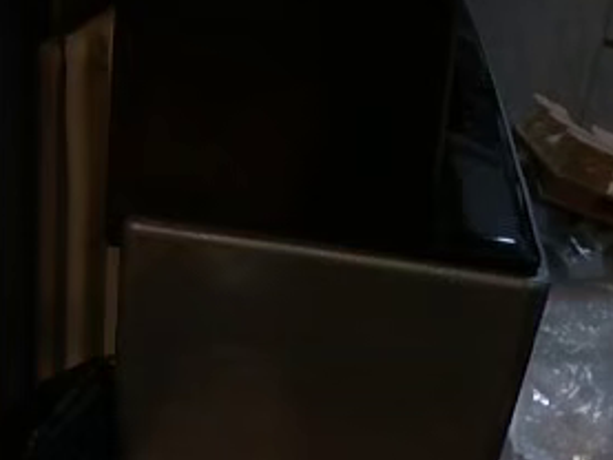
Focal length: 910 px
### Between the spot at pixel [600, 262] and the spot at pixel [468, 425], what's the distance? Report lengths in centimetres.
About 91.8 cm, straight-line.

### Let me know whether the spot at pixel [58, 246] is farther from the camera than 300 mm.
nope

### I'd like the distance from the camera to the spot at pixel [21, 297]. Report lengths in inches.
Its depth is about 4.3 in.

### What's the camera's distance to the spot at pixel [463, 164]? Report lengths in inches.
I'd estimate 4.1 in.

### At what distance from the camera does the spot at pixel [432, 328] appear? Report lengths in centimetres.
9.3 cm, roughly.

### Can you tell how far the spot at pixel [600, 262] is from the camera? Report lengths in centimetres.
96.6 cm or so.

